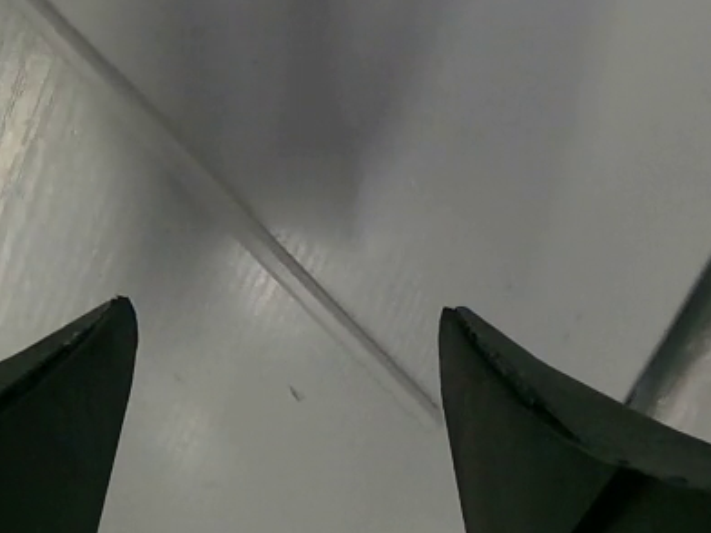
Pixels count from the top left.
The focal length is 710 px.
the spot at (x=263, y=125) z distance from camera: 18.5 centimetres
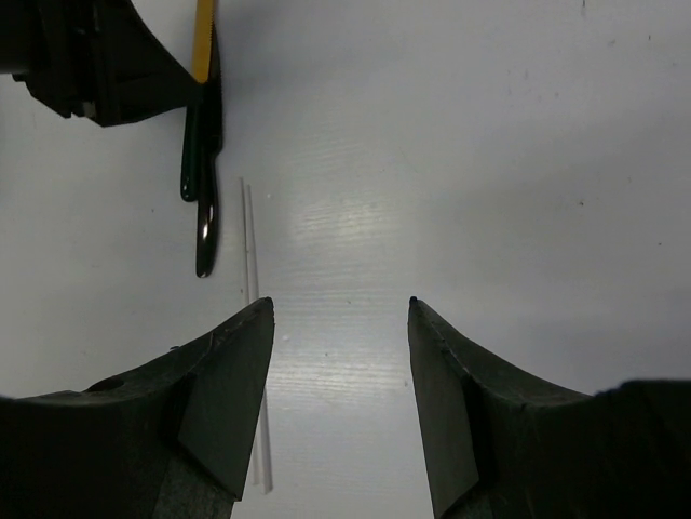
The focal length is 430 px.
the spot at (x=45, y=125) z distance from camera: 38.3 centimetres
